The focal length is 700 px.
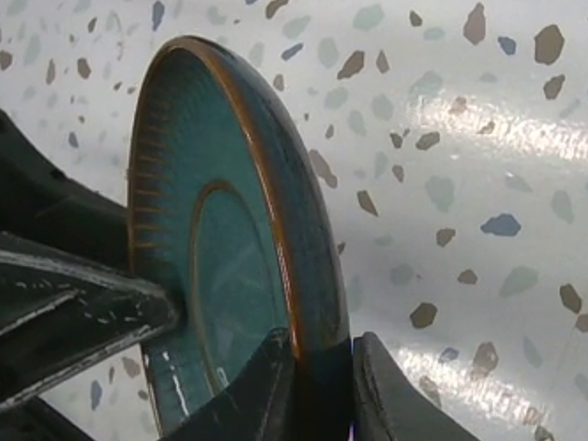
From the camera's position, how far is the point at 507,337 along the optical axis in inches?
12.76

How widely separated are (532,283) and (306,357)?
228 millimetres

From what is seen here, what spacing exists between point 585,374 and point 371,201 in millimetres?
142

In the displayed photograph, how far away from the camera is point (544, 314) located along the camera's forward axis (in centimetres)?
31.5

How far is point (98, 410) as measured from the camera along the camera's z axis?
500 mm

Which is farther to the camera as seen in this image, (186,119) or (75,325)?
(75,325)

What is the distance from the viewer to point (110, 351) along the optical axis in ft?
0.773

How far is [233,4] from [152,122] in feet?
0.870

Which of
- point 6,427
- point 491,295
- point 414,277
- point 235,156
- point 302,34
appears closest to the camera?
point 235,156

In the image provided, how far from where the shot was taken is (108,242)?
266 millimetres

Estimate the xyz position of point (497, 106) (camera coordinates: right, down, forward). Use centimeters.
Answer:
(10.0, -5.6, 34.1)

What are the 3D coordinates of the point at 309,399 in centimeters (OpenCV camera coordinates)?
(0.3, 3.1, 12.0)

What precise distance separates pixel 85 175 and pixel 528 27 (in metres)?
0.339

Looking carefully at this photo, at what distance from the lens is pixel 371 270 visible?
14.72 inches

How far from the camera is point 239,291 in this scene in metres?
0.198

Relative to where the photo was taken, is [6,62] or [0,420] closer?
[0,420]

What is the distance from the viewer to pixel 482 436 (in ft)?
1.068

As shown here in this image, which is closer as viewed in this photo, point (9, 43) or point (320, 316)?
point (320, 316)

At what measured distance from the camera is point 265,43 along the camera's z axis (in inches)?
17.21

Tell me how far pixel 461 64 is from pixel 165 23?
232mm

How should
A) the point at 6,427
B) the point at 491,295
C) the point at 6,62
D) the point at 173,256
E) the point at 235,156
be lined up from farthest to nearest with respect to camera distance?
the point at 6,62 → the point at 6,427 → the point at 491,295 → the point at 173,256 → the point at 235,156

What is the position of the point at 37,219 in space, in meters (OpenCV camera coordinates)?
(-0.097, 0.000, 0.269)

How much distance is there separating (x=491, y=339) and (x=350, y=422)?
21.9cm
